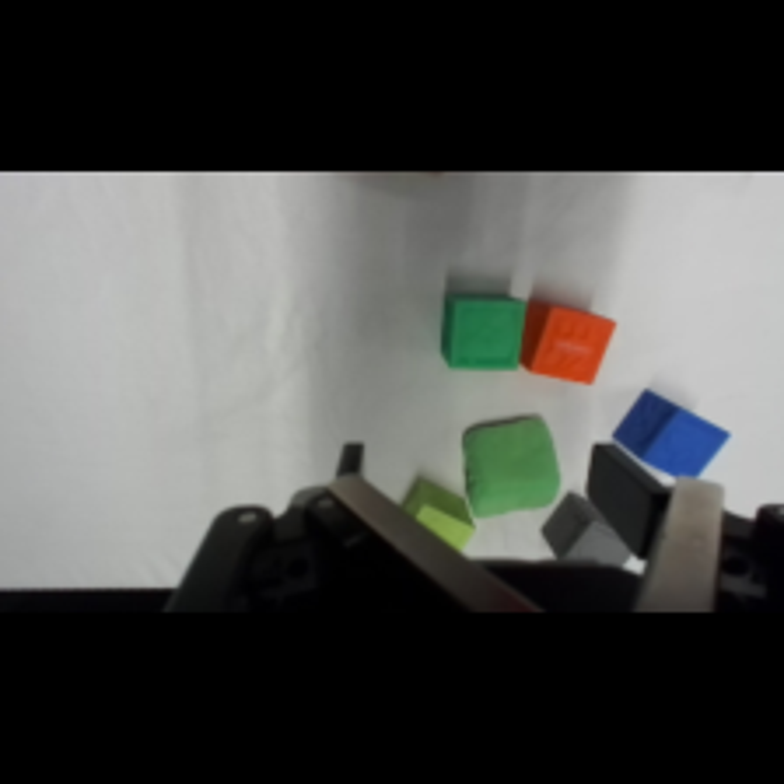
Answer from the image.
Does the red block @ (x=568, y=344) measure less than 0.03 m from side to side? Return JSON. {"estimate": false}
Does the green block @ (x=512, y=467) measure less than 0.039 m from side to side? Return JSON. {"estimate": false}
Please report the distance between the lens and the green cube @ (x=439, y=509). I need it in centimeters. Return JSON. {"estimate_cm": 38.2}
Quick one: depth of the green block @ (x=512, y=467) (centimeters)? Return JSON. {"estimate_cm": 37.9}
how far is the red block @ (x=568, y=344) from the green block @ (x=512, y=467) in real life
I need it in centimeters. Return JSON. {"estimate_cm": 11.8}
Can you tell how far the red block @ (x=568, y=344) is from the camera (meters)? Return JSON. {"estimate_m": 0.332}
